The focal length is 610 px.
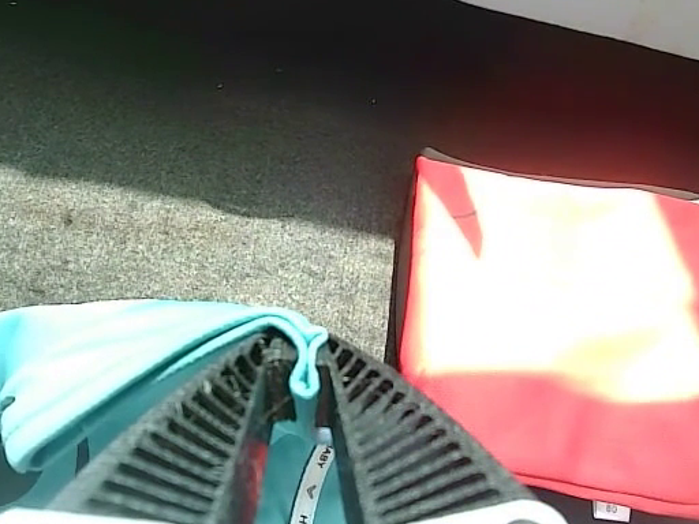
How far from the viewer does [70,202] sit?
302 mm

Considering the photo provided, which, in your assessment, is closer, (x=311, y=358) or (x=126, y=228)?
(x=311, y=358)

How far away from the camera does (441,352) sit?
24.8 cm

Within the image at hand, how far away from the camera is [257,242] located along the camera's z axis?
1.030 feet

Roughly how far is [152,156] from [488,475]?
0.906 feet

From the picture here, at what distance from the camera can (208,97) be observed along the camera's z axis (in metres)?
0.34

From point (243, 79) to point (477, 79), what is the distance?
0.15 m

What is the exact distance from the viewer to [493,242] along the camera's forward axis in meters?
0.28

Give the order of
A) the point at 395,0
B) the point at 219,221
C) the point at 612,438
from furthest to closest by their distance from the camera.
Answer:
the point at 395,0 > the point at 219,221 > the point at 612,438

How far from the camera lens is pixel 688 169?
39.4 centimetres

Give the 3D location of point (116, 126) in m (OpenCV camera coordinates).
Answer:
(-0.123, -0.072, 0.325)

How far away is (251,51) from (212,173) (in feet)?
0.29

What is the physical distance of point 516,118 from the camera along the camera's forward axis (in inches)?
15.08

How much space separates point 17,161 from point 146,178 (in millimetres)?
62

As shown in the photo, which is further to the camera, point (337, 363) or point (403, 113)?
point (403, 113)

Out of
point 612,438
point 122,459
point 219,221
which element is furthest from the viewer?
point 219,221

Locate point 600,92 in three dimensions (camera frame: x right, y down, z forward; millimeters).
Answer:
(166, -112, 406)

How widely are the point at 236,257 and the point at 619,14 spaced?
0.31m

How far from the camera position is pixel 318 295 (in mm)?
309

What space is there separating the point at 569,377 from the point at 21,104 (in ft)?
0.97

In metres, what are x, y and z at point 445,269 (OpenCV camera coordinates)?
(0.042, 0.003, 0.267)

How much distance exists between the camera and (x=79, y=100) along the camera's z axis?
0.33 m
